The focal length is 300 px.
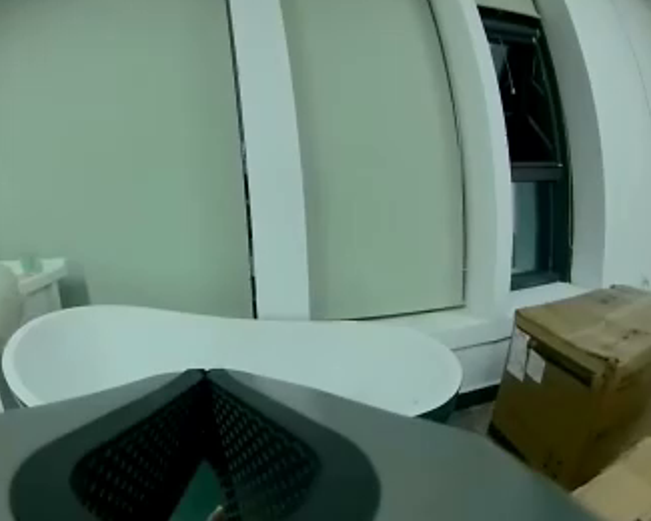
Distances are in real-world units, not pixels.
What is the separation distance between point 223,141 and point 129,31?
2.281 feet

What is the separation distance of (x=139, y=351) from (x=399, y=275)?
1107 mm

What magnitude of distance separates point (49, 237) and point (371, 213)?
4.791 feet

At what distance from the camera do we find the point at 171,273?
1.15 meters

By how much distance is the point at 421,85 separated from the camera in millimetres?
1272

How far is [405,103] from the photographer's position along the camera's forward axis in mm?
1268

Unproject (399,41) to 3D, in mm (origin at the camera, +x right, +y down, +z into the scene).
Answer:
(399, -946, 1214)

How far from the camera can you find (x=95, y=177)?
3.230 feet

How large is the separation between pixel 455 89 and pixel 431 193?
482 millimetres

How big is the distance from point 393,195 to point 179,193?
90.2 cm

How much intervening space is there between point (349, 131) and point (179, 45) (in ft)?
2.69

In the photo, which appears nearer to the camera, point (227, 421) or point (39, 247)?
point (227, 421)

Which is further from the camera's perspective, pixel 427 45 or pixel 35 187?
pixel 427 45

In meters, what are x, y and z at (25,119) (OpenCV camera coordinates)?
(-1.338, -0.656, 0.827)

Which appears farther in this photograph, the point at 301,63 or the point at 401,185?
the point at 401,185

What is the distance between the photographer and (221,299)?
1225 millimetres

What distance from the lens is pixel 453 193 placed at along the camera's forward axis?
1.39m

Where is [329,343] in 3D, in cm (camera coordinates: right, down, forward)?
(2.2, 30.1, 112.9)

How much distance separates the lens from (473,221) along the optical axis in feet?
4.52

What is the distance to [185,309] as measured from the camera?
1192 millimetres

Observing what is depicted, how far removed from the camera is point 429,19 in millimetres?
1231
